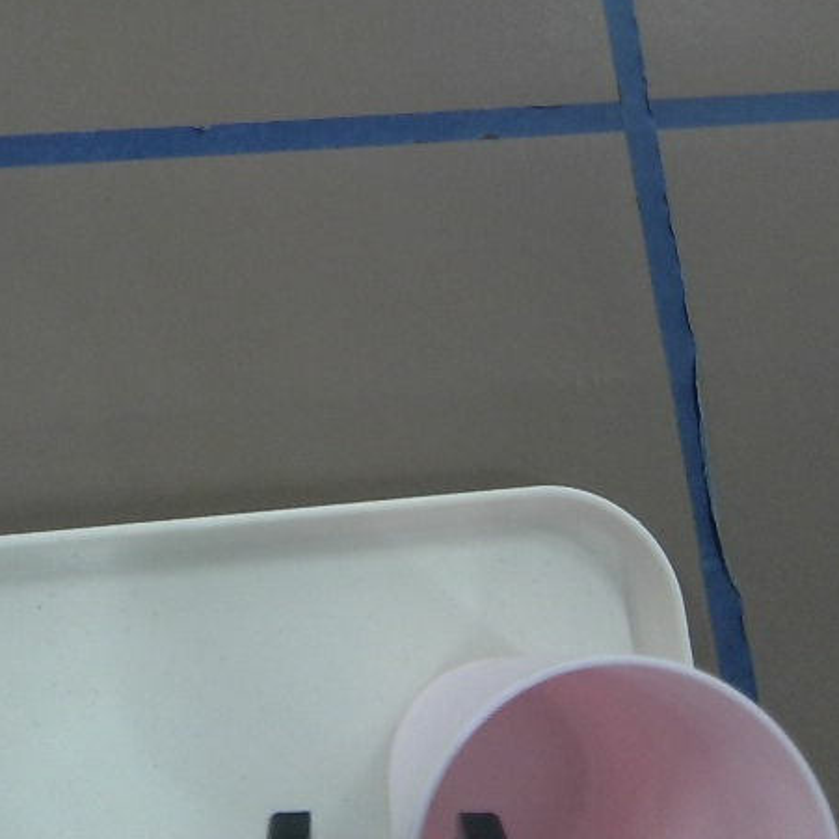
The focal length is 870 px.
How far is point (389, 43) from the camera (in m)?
0.264
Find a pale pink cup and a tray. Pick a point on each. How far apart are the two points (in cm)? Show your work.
Pale pink cup: pixel (590, 746), depth ≈ 21.8 cm
Tray: pixel (181, 679), depth ≈ 22.5 cm
Offset in the image plane ≈ 10.5 cm
Depth offset = 22.5 − 21.8 = 0.7 cm
Total distance = √(offset in the image plane² + depth offset²) = √(10.5² + 0.7²) = 10.5 cm
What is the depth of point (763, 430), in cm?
25.1
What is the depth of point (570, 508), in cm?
23.5
